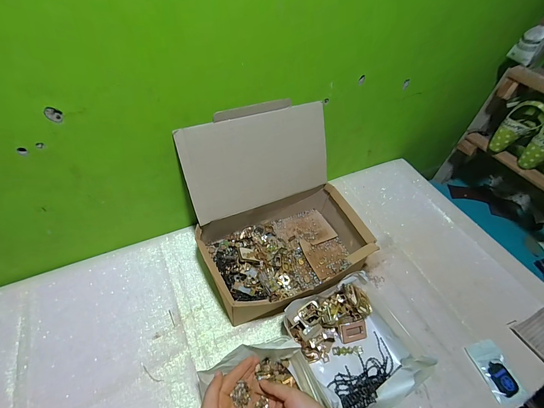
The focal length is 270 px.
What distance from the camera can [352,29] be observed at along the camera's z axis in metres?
0.512

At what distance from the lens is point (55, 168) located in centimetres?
43.7

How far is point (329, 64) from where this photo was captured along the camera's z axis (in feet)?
1.783

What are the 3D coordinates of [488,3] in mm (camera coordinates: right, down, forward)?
(472, -437, 596)

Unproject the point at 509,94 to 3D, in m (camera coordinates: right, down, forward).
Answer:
(0.620, -0.285, 0.714)

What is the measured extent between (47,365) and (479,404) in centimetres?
76.1

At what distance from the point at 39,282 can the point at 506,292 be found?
3.319ft

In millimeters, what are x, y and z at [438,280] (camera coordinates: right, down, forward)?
(384, 175, 630)

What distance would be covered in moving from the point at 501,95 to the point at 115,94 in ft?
3.003

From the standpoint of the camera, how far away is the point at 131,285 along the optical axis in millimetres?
579

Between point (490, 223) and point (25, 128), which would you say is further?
point (490, 223)

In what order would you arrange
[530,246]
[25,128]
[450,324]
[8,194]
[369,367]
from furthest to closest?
[530,246], [450,324], [369,367], [8,194], [25,128]

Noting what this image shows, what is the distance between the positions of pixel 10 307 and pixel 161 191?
0.361 m

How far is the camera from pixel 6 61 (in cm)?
32.2

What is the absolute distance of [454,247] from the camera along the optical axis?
2.238 ft

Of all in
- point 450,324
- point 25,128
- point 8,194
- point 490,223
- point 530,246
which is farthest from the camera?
point 490,223

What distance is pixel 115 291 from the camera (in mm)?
571

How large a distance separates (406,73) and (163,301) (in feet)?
2.427

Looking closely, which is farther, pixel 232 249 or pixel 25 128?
pixel 232 249

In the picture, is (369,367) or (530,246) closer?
(369,367)

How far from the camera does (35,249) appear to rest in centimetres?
53.1

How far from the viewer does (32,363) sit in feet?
1.573

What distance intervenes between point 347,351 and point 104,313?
479 millimetres
